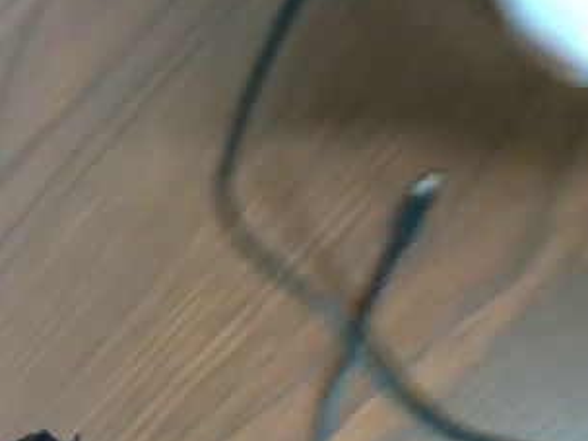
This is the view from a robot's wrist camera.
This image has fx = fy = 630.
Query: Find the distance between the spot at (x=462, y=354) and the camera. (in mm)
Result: It's about 244 mm away.
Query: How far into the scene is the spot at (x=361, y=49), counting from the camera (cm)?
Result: 27.5 cm.
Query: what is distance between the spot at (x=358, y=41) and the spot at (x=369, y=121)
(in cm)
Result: I'd say 3.6 cm.
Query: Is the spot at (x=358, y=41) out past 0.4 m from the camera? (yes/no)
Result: No.
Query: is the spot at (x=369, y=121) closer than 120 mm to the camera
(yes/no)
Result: No.
